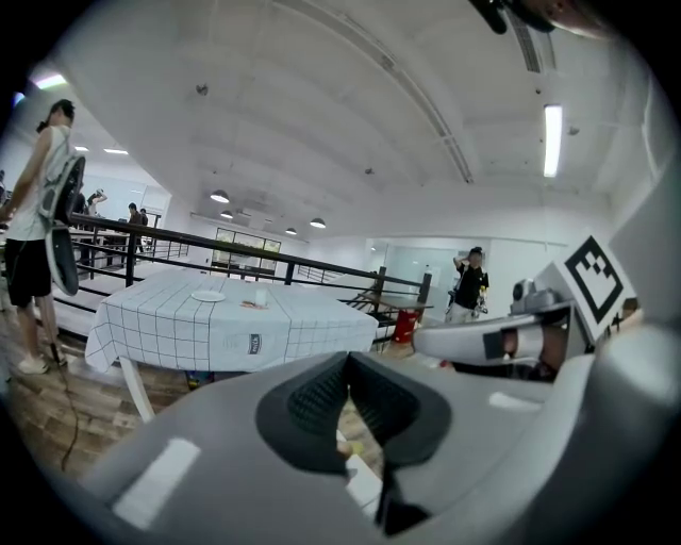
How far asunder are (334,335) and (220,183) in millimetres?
5713

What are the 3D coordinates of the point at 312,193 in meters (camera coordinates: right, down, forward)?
(-1.030, -2.459, 4.625)

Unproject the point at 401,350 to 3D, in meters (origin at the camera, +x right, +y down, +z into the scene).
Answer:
(0.785, 1.102, 2.028)

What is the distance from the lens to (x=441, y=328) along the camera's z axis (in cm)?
10.8

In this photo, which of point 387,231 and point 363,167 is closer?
point 363,167

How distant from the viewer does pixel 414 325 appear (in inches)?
96.97

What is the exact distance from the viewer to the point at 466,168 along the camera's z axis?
2193mm

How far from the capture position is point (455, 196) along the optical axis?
9.185 feet

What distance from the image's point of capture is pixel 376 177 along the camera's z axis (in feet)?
11.928

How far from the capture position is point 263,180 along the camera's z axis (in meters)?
3.984

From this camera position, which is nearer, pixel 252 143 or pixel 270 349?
pixel 270 349

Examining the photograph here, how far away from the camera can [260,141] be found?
263.2cm

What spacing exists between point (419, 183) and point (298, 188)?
11.181ft

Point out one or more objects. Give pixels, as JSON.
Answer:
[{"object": "person", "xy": [37, 235]}, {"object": "table", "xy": [171, 330]}]

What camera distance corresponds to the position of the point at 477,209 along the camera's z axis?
2471mm

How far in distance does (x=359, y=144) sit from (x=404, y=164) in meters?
1.065

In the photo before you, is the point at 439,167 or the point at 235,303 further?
the point at 439,167

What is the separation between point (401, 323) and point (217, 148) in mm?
5366
